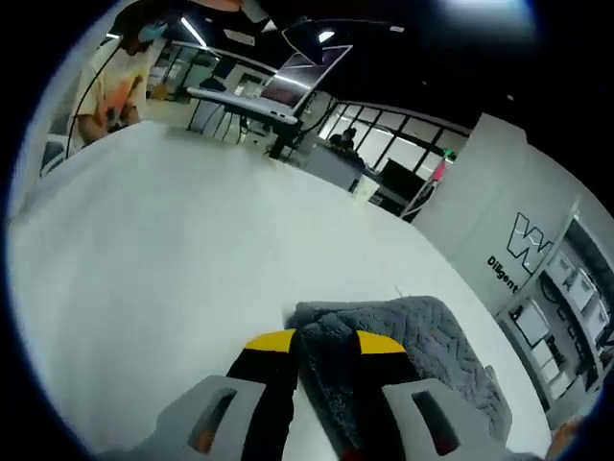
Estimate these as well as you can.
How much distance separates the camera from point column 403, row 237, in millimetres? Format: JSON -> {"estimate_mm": 611}
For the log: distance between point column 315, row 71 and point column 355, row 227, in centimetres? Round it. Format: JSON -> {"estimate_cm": 40}
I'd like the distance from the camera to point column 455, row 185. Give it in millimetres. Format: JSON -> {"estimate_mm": 2092}
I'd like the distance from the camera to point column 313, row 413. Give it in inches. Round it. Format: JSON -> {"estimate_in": 4}
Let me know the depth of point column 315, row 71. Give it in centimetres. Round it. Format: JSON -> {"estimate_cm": 37}
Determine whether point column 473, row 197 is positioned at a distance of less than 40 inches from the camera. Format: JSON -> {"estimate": false}
